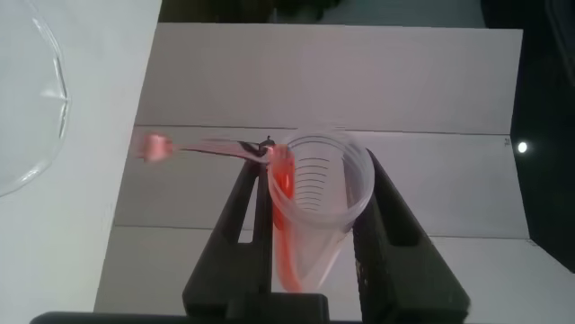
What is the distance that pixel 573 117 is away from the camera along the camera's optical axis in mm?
2229

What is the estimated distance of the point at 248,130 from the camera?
1175 mm

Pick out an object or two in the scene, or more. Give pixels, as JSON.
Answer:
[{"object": "tube", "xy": [319, 198]}]

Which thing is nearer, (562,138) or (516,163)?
(516,163)

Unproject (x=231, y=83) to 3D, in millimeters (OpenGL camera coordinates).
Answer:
(-213, 324, -1155)

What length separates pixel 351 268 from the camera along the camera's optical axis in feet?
2.924

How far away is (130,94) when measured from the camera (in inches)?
13.93

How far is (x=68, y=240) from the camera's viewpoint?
25.6cm

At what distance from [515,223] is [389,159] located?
588 millimetres

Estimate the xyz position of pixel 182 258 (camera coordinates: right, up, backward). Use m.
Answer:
(-0.320, -0.292, -0.910)

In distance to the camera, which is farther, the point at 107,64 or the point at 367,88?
the point at 367,88

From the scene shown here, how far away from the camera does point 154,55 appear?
3.734ft

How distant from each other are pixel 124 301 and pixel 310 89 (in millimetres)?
935

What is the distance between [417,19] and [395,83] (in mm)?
2431

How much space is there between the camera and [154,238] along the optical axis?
0.978 metres

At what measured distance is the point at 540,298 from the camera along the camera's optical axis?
899 millimetres

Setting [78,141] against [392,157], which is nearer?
[78,141]

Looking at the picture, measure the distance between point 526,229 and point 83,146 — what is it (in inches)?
60.62
